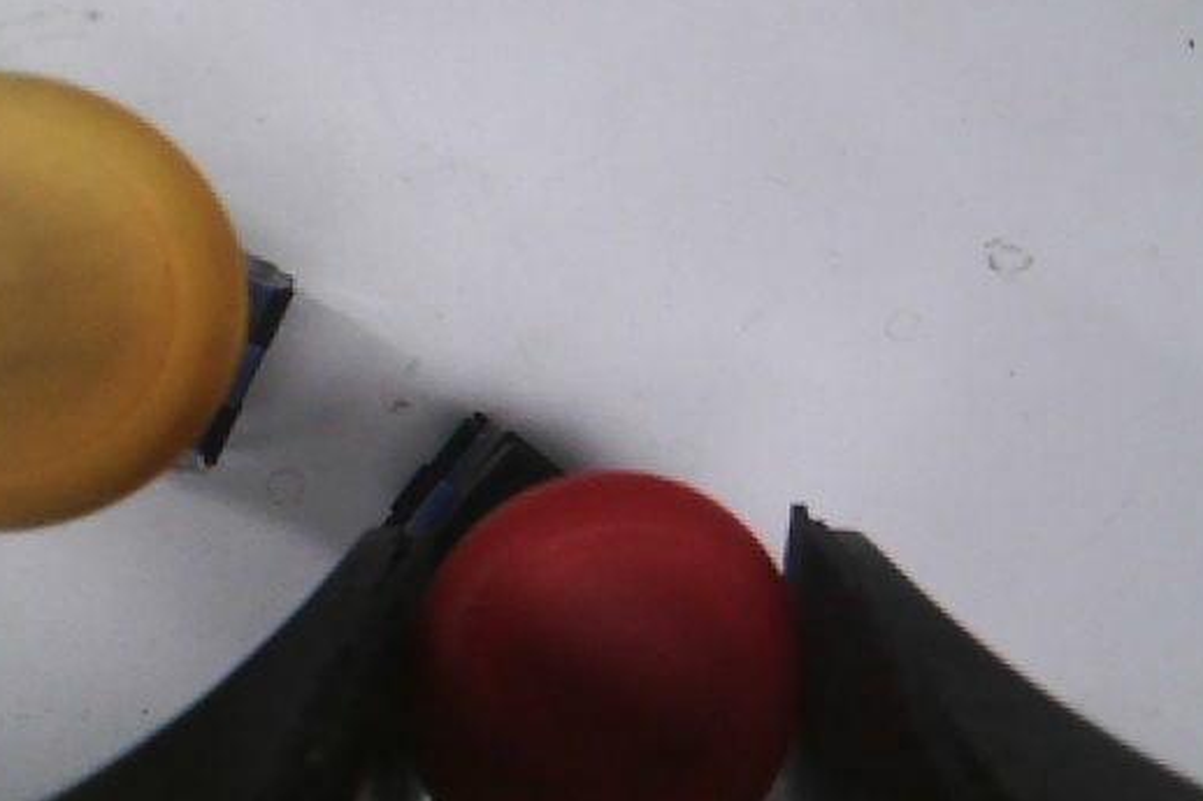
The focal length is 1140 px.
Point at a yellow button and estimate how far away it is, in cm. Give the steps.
Location: (52, 268)
Edge pixels: (53, 82), (53, 518)
Size in the image = 518 − 82 = 436 px
Real size ≈ 3.7 cm
Distance = focal length × real size / size in the image = 1140 × 3.7 / 436 = 9.7 cm
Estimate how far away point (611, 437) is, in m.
0.185
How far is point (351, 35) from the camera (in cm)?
17.7
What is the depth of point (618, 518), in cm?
10.9
